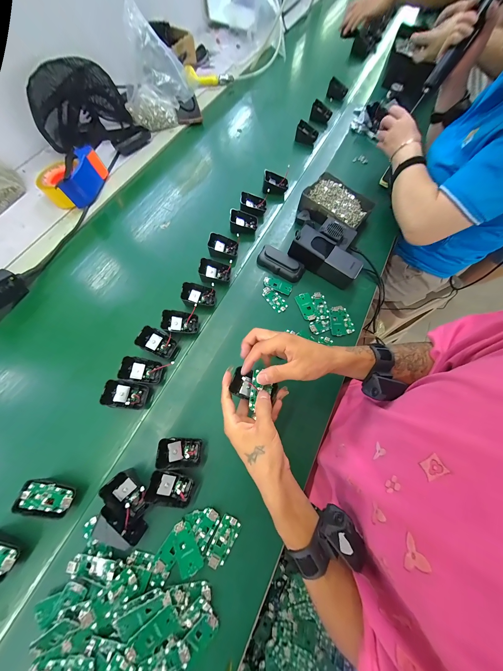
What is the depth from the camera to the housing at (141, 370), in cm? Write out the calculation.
Edges: (120, 367), (164, 375)
Actual size parallel to the image plane ≈ 8.2 cm
Size in pixels = √((164 − 120)² + (375 − 367)²) = 45 px
Focal length ≈ 220 px
Depth = focal length × actual size / size in pixels = 220 × 8.2 / 45 = 40.1 cm
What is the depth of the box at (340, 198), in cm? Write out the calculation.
Edges: (304, 189), (362, 224)
Actual size parallel to the image plane ≈ 17.0 cm
Size in pixels = √((362 − 304)² + (224 − 189)²) = 68 px
Depth = focal length × actual size / size in pixels = 220 × 17.0 / 68 = 55.0 cm
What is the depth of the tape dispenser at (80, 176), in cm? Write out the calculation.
Edges: (49, 200), (103, 163)
Actual size parallel to the image plane ≈ 16.1 cm
Size in pixels = √((103 − 49)² + (200 − 163)²) = 65 px
Depth = focal length × actual size / size in pixels = 220 × 16.1 / 65 = 54.5 cm
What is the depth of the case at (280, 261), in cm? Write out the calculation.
Edges: (259, 252), (302, 275)
Actual size parallel to the image plane ≈ 10.9 cm
Size in pixels = √((302 − 259)² + (275 − 252)²) = 49 px
Depth = focal length × actual size / size in pixels = 220 × 10.9 / 49 = 48.9 cm
